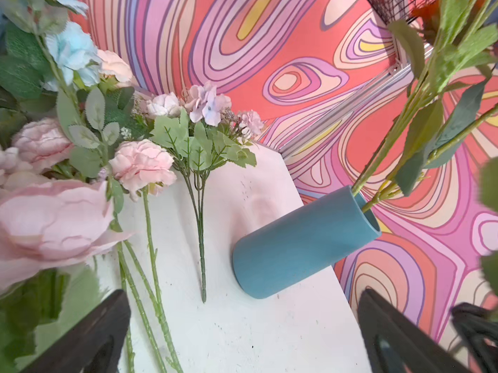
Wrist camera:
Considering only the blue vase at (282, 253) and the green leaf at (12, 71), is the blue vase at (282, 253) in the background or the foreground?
the background
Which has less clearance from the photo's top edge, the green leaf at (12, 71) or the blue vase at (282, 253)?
the green leaf
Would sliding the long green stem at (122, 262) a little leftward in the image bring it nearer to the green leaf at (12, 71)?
yes
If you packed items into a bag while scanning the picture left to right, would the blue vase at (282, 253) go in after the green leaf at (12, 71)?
yes
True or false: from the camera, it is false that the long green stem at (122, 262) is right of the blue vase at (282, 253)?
true
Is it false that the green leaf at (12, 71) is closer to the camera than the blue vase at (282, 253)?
no
